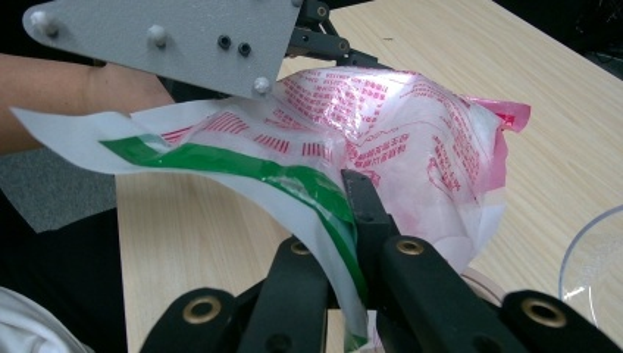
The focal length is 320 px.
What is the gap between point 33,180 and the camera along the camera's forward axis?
1.092 meters

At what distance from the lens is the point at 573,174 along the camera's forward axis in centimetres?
31.4

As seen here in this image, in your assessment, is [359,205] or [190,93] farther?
[190,93]

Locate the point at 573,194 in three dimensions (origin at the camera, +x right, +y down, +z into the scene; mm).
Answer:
(251, 17, 301)

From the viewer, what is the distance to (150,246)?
0.274 metres

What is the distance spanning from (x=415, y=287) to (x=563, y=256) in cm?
28.5

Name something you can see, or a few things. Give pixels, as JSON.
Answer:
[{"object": "white-and-green strip", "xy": [243, 172]}]

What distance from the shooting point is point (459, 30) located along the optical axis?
470 millimetres

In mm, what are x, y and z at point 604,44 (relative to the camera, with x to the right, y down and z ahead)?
(1292, -581, 1393)

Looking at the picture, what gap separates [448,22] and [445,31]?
0.088ft

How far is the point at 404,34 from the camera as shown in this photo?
0.462 m

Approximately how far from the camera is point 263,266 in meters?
0.263

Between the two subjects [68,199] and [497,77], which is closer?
[497,77]

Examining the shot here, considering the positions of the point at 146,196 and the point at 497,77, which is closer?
the point at 146,196

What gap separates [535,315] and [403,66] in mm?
407

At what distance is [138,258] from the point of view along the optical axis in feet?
0.879

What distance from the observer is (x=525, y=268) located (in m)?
0.260

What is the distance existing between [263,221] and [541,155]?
29.2 centimetres
